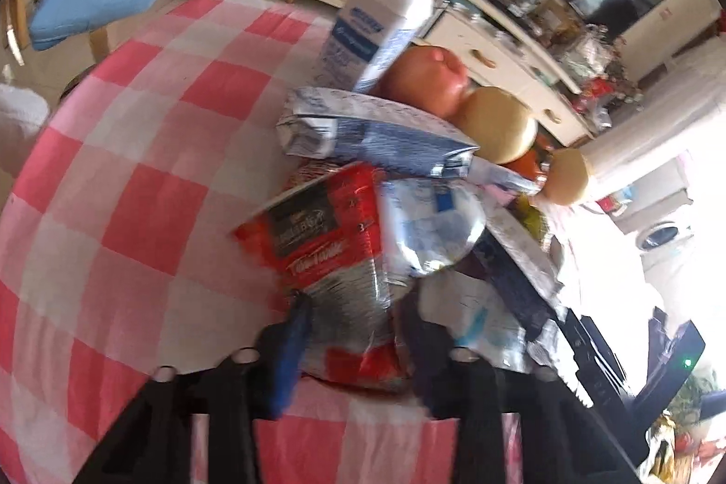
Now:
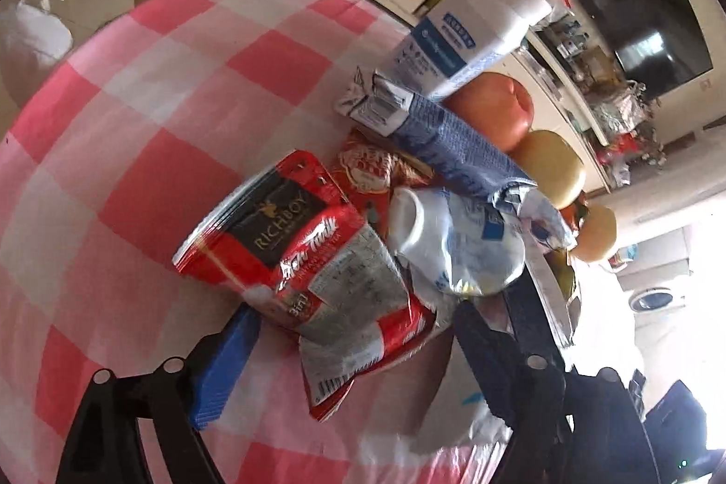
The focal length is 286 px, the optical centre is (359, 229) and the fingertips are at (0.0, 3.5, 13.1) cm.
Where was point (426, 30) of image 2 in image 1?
[342, 27]
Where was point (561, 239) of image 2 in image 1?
[517, 187]
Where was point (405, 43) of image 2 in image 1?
[328, 43]
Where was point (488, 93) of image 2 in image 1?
[415, 66]
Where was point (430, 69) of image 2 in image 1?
[351, 60]
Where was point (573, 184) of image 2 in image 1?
[522, 133]
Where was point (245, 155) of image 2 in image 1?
[210, 172]
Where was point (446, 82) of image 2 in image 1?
[369, 67]
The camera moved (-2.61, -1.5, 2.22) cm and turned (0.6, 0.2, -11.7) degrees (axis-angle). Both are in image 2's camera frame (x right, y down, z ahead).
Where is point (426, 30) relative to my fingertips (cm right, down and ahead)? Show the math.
In image 1: (342, 27)
Lens distortion: too large to triangulate
Depth by eye ~ 14.2 cm
Right of the camera ~ 4.2 cm
Down from the camera ~ -12.3 cm
Offset = (right, down, depth) - fingertips = (4.2, -12.3, 14.2) - (0.0, 3.5, 13.1) = (4.2, -15.8, 1.1) cm
Between the fingers? no
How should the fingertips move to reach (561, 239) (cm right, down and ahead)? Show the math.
In image 1: (517, 187)
Lens distortion: too large to triangulate
Depth by eye ~ 18.8 cm
Right of the camera ~ 16.3 cm
Down from the camera ~ 0.8 cm
Offset = (right, down, depth) - fingertips = (16.3, 0.8, 18.8) - (0.0, 3.5, 13.1) = (16.3, -2.7, 5.7) cm
Between the fingers? no
